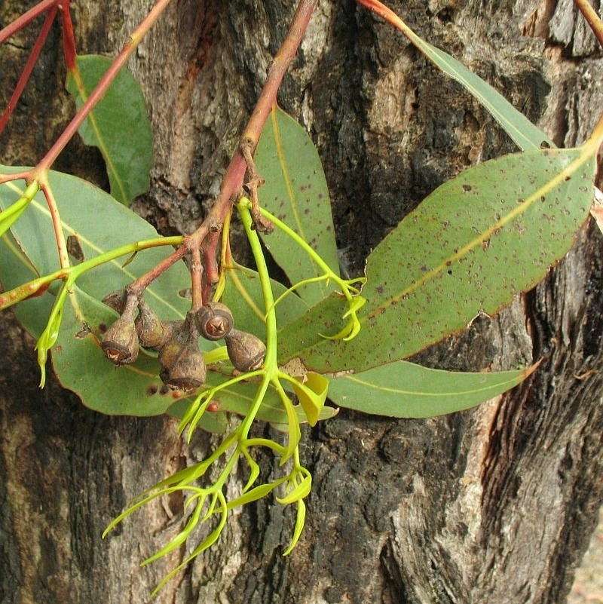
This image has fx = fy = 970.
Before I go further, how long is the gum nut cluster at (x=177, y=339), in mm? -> 43 mm
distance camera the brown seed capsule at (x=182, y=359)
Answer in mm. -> 259 mm
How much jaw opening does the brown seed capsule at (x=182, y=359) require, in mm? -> 12 mm
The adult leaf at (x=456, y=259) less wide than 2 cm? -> No
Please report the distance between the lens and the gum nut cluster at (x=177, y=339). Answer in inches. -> 10.5 in
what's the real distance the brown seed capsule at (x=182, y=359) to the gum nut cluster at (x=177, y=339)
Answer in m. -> 0.009 m
